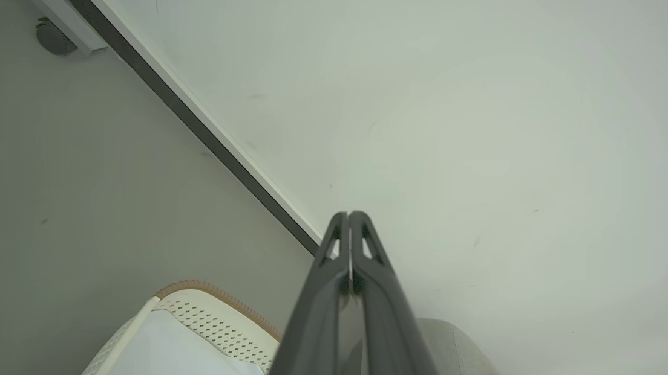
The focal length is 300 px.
the spot at pixel <282, 67> distance from the spot at pixel <627, 311> (cm): 121.3
the spot at pixel <657, 339> range from camera (cm): 86.7
straight-line distance the spot at pixel <347, 0> to the spot at pixel <375, 112> (cm): 22.0
the spot at pixel <242, 158> vs the spot at pixel <375, 112> closest: spot at pixel <375, 112>
camera range to the spot at pixel <282, 67> (cm): 63.5
the spot at pixel <492, 55> to the spot at pixel <242, 158> dist (cm): 59.9
